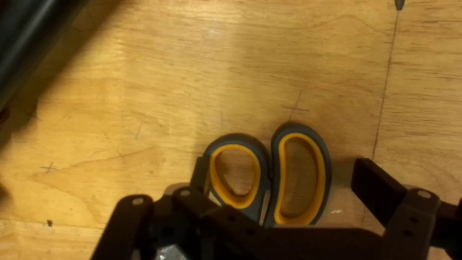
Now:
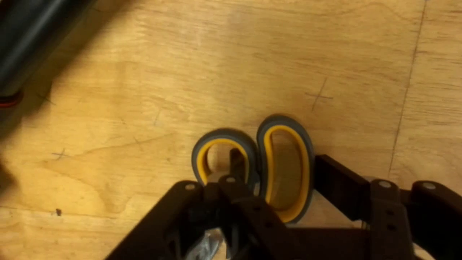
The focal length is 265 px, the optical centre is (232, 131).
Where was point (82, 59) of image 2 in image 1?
[65, 76]
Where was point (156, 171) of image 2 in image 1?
[140, 183]
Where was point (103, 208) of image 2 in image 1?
[91, 219]
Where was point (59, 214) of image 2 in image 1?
[50, 225]
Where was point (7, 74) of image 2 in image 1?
out of view
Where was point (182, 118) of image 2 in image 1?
[163, 131]
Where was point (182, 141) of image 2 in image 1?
[164, 154]
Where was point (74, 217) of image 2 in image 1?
[64, 227]
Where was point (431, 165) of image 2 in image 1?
[412, 176]
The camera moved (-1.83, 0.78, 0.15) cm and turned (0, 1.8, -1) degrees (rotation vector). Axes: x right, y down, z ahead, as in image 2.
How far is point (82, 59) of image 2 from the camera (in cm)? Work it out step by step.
In image 1: (65, 76)
Lens distortion: small
With the camera's turn undone = (65, 76) rotated by (0, -1.8, 1) degrees = (54, 72)
Disparity in x = 54 - 82 = -28 px
Pixels from centre = 54 - 232 = -178 px
Depth = (focal length * move right - pixels from centre * move ahead) / disparity = (265 * (-1.83) - (-178) * 0.15) / (-28) = (-484.95 - (-26.7)) / (-28) = -458.25 / (-28) = 16.4 cm
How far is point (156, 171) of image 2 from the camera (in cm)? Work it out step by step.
In image 1: (140, 183)
Lens distortion: small
With the camera's turn undone = (140, 183) rotated by (0, -1.8, 1) degrees = (130, 182)
Disparity in x = 130 - 156 = -26 px
Pixels from centre = 130 - 232 = -102 px
Depth = (focal length * move right - pixels from centre * move ahead) / disparity = (265 * (-1.83) - (-102) * 0.15) / (-26) = (-484.95 - (-15.3)) / (-26) = -469.65 / (-26) = 18.1 cm
